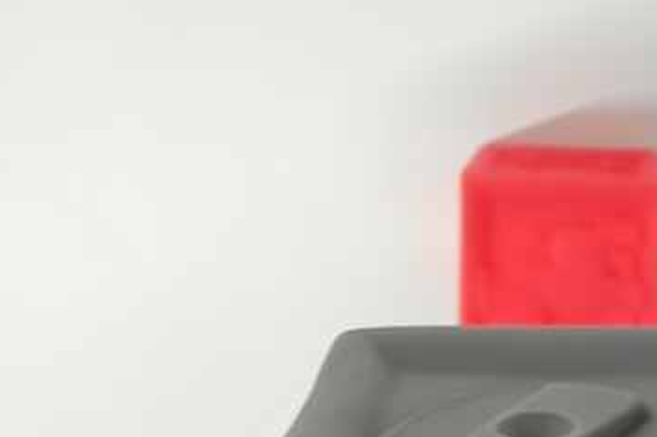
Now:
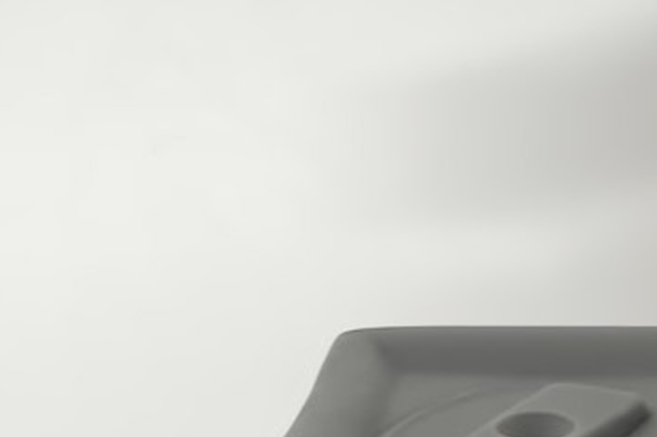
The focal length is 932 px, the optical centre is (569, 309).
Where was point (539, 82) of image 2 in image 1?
[258, 98]
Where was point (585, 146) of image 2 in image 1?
[313, 158]
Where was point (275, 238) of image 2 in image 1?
[27, 269]
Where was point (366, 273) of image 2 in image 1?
[119, 297]
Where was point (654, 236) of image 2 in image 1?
[395, 241]
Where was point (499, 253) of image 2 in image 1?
[246, 268]
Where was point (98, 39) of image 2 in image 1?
out of view
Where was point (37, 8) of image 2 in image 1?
out of view
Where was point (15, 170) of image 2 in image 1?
out of view
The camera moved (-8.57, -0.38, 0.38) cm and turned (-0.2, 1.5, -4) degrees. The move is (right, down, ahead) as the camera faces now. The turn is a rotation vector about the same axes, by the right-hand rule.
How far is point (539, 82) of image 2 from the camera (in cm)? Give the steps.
Same point in image 1: (258, 98)
Lens distortion: small
With the camera's turn undone = (258, 98) rotated by (0.2, -1.5, 4) degrees = (246, 70)
Shift in x = 246 - 539 = -293 px
Pixels from centre = 246 - 569 = -323 px
Depth = (focal length * move right - pixels from centre * move ahead) / shift = (932 * (-8.57) - (-323) * 0.38) / (-293) = (-7987.24 - (-122.74)) / (-293) = -7864.5 / (-293) = 26.8 cm
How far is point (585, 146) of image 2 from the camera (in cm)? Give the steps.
Same point in image 1: (313, 158)
Lens distortion: small
With the camera's turn undone = (313, 158) rotated by (0.2, -1.5, 4) degrees = (298, 135)
Shift in x = 298 - 585 = -287 px
Pixels from centre = 298 - 569 = -271 px
Depth = (focal length * move right - pixels from centre * move ahead) / shift = (932 * (-8.57) - (-271) * 0.38) / (-287) = (-7987.24 - (-102.98)) / (-287) = -7884.26 / (-287) = 27.5 cm
